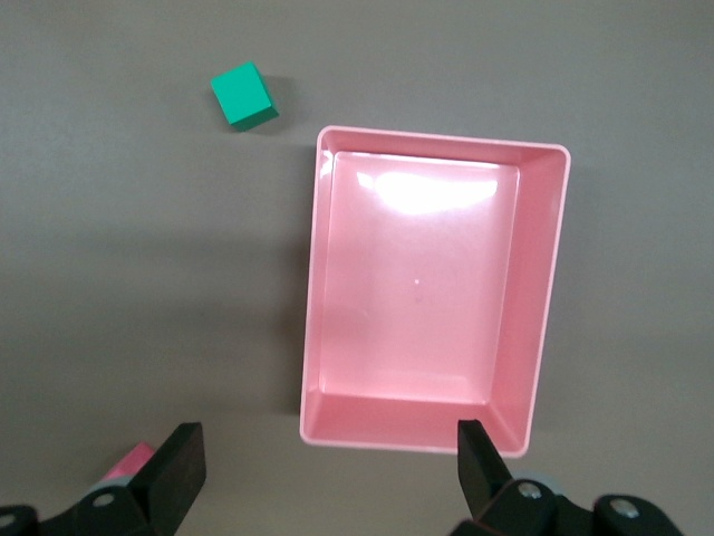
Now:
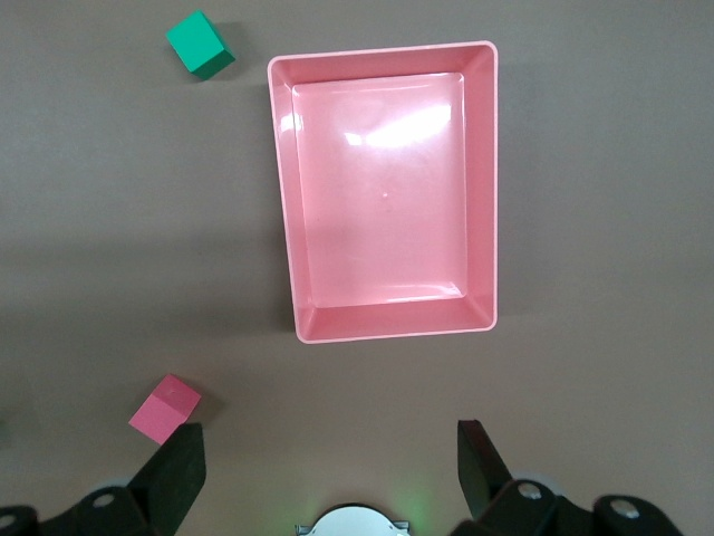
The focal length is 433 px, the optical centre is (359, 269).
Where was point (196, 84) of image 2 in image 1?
[232, 134]
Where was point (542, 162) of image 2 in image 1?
[590, 271]
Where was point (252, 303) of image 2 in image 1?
[251, 377]
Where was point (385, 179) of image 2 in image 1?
[420, 264]
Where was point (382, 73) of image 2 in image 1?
[435, 155]
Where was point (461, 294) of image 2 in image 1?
[483, 400]
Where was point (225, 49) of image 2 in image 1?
[272, 106]
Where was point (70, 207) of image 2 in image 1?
[67, 242]
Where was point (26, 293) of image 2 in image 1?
out of view
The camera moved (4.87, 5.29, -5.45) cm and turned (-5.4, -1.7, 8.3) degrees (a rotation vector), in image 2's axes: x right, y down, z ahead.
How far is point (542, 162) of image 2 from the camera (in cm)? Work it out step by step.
In image 1: (590, 271)
Lens distortion: small
Without the rotation = (590, 271) rotated by (5.4, 1.7, -8.3) degrees = (603, 195)
Shift in x = 603 − 542 = 61 px
Pixels from centre = 603 − 359 = 244 px
Depth = (focal length × move right − pixels from centre × move ahead) ÷ shift = (433 × 4.87 − 244 × (-5.45)) ÷ 61 = (2108.71 − (-1329.8)) ÷ 61 = 3438.51 ÷ 61 = 56.4 cm
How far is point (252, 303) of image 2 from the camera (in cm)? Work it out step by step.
In image 1: (251, 377)
Lens distortion: small
Without the rotation = (251, 377) rotated by (5.4, 1.7, -8.3) degrees = (280, 347)
Shift in y = 347 − 303 = 44 px
Pixels from centre = 347 − 269 = 78 px
Depth = (focal length × move down − pixels from centre × move ahead) ÷ shift = (433 × 5.29 − 78 × (-5.45)) ÷ 44 = (2290.57 − (-425.1)) ÷ 44 = 2715.67 ÷ 44 = 61.7 cm
